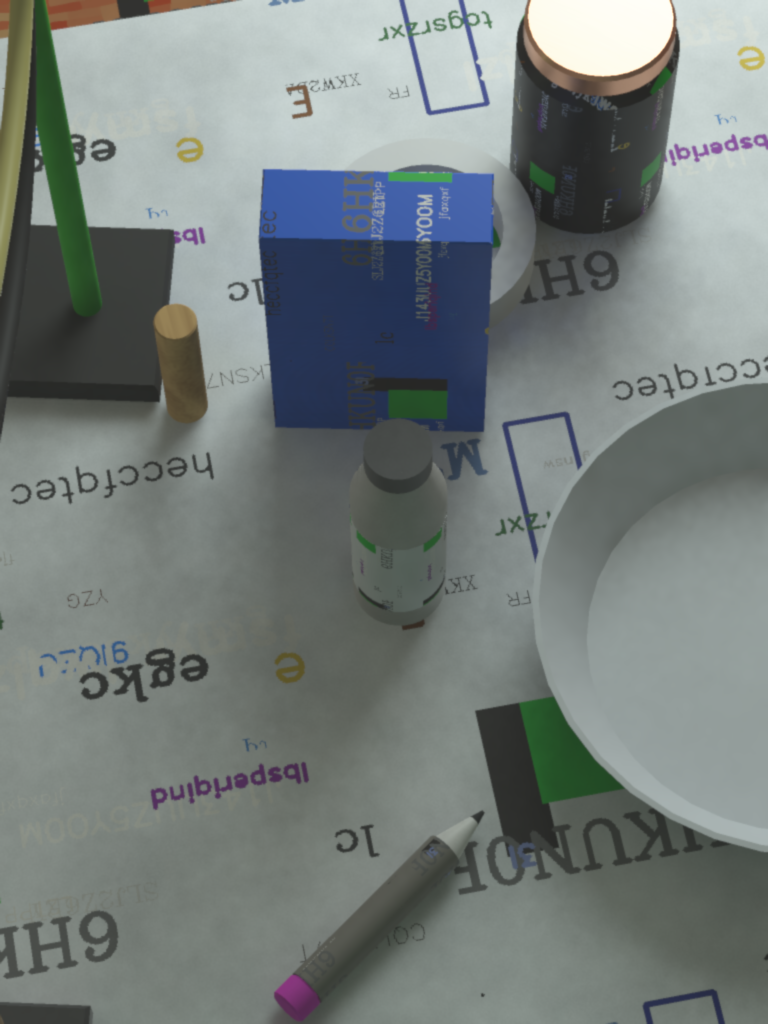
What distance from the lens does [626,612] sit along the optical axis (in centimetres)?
130.8

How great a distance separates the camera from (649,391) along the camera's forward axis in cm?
136.8

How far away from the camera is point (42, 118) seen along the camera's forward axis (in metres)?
1.226

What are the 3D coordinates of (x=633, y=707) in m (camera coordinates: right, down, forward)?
(0.115, 0.090, 1.286)

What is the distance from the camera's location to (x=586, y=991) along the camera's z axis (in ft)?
4.029

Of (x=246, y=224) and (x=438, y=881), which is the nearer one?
(x=438, y=881)

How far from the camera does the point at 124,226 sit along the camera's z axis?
4.642 ft

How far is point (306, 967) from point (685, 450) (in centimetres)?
30.9

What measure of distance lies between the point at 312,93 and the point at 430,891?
44.4cm

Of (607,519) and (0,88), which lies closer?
(607,519)

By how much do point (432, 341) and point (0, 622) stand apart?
9.55 inches

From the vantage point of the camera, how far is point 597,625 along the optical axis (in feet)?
4.282

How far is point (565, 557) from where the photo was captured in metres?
1.292

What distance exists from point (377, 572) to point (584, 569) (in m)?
0.105

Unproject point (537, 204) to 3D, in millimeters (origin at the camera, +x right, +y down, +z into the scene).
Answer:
(77, -154, 1397)

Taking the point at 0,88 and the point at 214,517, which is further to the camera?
the point at 0,88

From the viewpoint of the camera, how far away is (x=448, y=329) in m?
1.273

